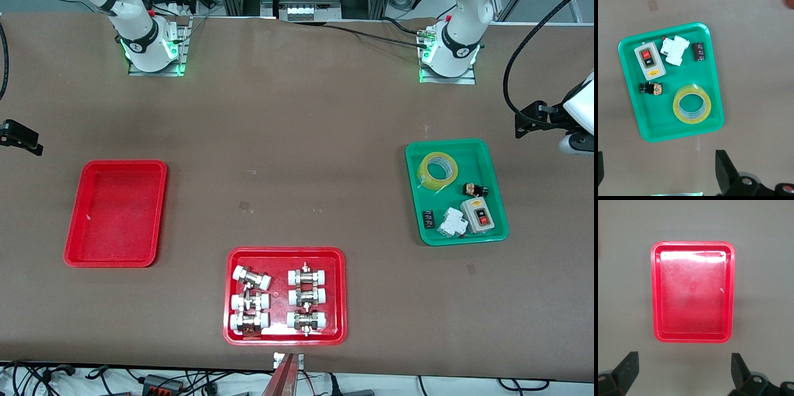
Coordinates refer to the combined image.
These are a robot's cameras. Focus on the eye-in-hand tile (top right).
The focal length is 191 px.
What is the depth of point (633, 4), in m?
0.539
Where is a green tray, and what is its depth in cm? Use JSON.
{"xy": [656, 122], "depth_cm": 62.0}
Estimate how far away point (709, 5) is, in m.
0.534
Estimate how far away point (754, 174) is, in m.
0.654
